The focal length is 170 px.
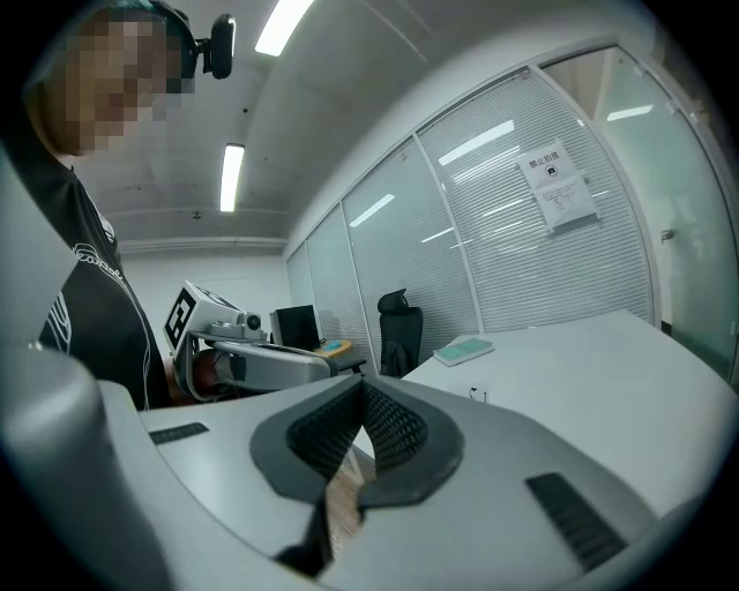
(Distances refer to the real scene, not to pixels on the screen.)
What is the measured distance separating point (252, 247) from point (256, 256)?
0.239 m

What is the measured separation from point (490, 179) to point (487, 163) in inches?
4.72

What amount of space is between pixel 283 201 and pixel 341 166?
1.985 m

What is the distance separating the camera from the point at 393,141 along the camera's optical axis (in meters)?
1.334

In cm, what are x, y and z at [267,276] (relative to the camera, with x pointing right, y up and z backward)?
(-212.6, 31.3, -340.4)

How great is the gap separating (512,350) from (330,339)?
7.427 ft

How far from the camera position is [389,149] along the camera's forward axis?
135.2 cm

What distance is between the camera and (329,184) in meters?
2.133

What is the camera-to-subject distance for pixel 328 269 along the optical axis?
2333 millimetres

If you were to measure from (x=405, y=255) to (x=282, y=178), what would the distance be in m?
2.851

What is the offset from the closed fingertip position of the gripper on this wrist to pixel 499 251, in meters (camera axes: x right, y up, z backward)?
(0.804, 0.296, -0.789)

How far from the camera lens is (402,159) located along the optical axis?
1.313m

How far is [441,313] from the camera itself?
48.51 inches

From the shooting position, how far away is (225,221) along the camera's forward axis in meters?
2.841

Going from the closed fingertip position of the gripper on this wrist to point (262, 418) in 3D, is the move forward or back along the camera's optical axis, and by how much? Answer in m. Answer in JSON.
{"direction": "back", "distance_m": 0.050}

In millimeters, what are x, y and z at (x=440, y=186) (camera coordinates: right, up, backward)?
(536, 771, -1116)

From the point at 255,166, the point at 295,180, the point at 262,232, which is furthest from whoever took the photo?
the point at 262,232

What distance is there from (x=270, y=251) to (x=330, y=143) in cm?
255.6

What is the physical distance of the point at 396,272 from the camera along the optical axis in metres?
1.510

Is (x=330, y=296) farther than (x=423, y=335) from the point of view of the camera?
Yes

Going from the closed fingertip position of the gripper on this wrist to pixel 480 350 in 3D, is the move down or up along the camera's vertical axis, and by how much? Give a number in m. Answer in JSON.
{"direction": "down", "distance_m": 0.219}

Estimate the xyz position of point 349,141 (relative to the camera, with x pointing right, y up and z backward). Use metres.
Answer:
(-0.227, 1.868, -1.774)

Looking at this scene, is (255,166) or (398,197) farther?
(255,166)

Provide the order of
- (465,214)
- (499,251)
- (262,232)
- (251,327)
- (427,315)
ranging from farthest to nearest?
(262,232) > (427,315) > (465,214) > (499,251) > (251,327)

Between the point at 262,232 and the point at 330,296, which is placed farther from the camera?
the point at 262,232

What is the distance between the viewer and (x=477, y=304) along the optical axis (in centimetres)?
102.1

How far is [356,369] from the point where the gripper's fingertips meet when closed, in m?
1.411
